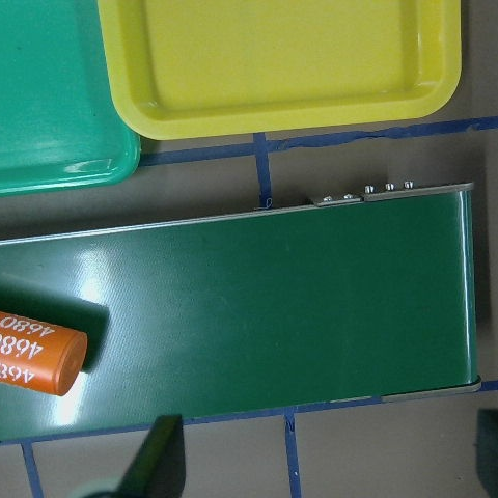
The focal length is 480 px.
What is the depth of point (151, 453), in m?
0.12
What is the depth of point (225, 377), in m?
0.36
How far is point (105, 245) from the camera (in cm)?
34.1
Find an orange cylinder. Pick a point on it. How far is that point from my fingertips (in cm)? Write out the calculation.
Where the fingertips would meet: pixel (327, 422), depth ≈ 16.0 cm
Orange cylinder: pixel (6, 348), depth ≈ 33.6 cm
Forward = object depth - fingertip depth = 33.6 - 16.0 = 17.6 cm
Right of the fingertips ≈ -21.1 cm
Down from the fingertips ≈ 1.2 cm
Straight-line distance = √(forward² + right² + down²) = √(17.6² + (-21.1)² + 1.2²) = 27.5 cm
